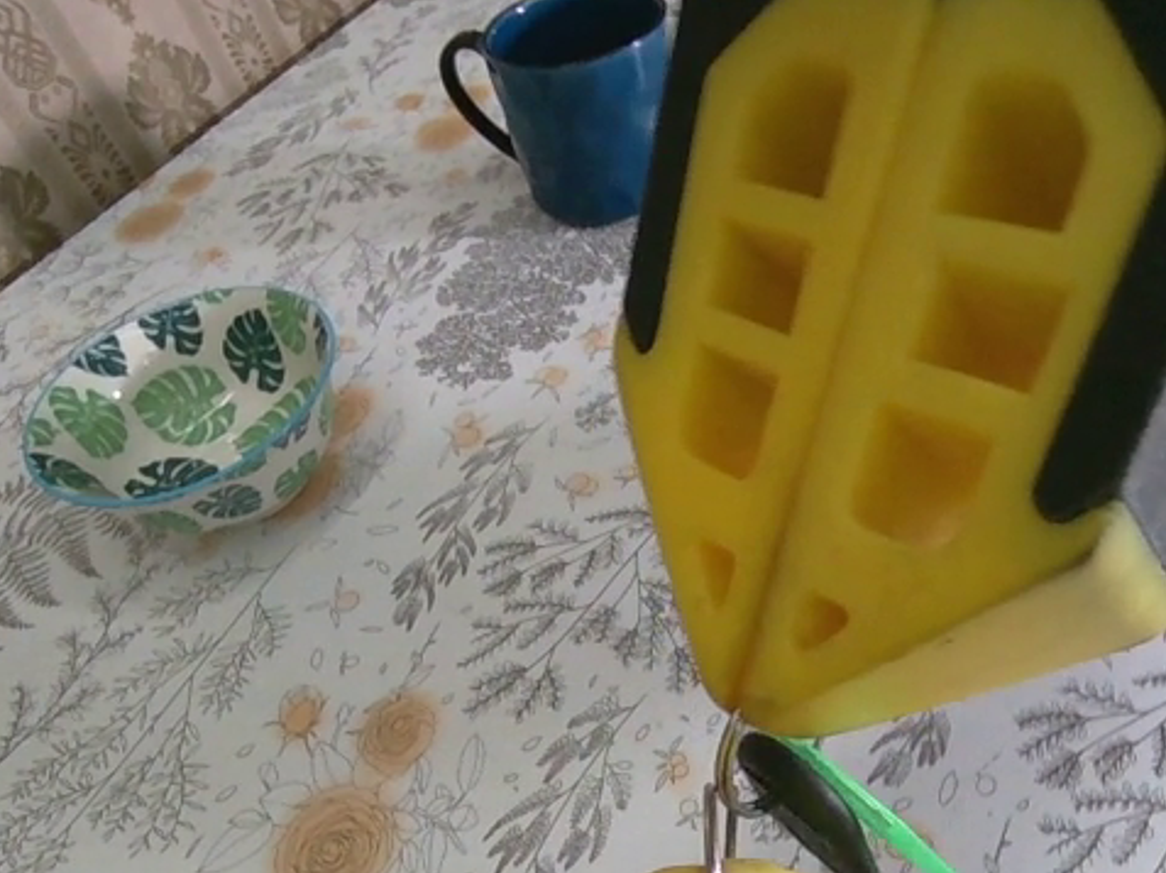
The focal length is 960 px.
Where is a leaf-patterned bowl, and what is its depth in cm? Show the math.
Location: (184, 419)
Edge pixels: (33, 409), (331, 409)
Size in pixels = 331 - 33 = 298 px
Real size ≈ 12.0 cm
Depth = focal length × real size / size in pixels = 960 × 12.0 / 298 = 38.7 cm
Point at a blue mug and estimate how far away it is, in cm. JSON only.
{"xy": [585, 179], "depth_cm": 46.6}
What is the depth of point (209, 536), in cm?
39.1
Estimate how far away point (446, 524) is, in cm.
37.8
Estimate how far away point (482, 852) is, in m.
0.293
